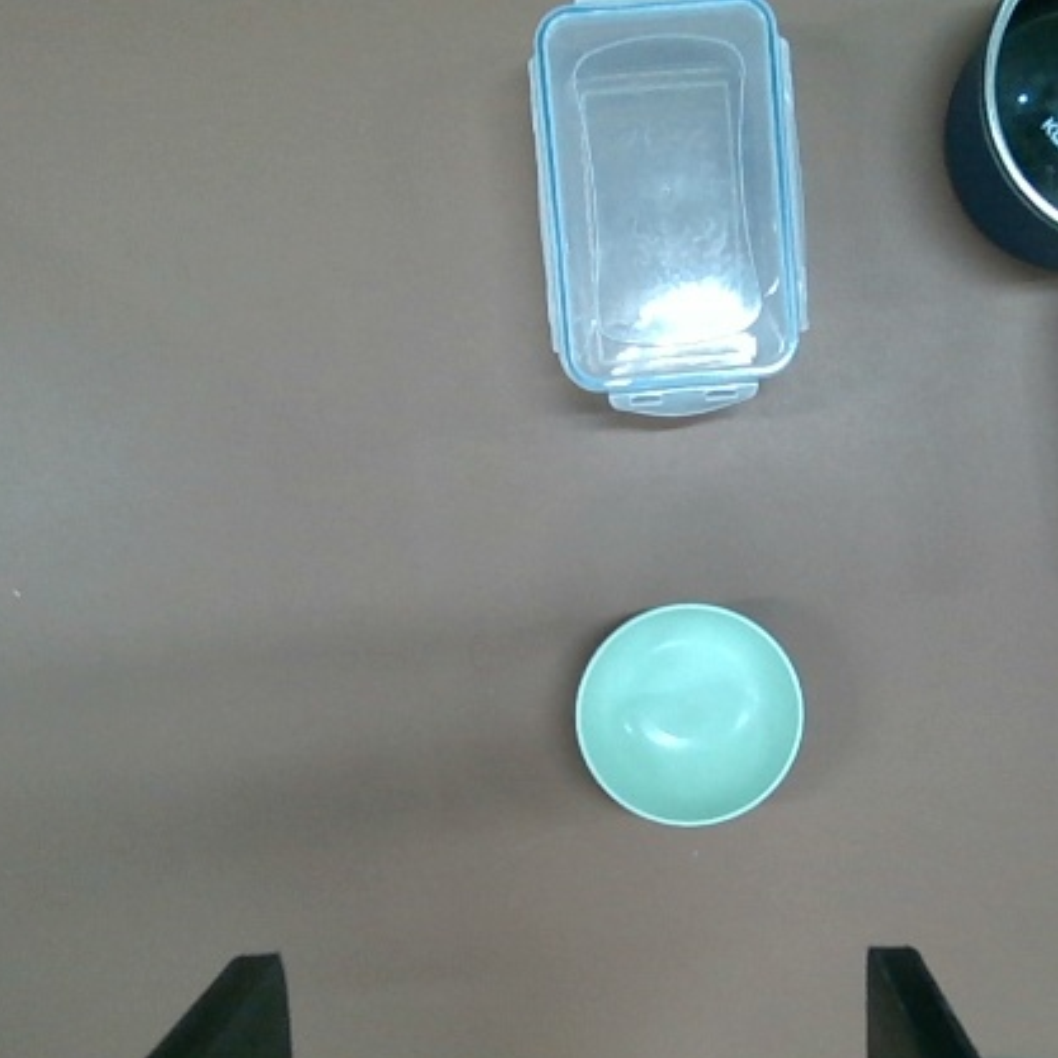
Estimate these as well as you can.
Input: 8 centimeters of clearance, enough for the green bowl @ x=691, y=709?
Output: No
Input: I want to know how far the green bowl @ x=691, y=709 is from the camera. (in cm) Just the number.
Output: 62.5
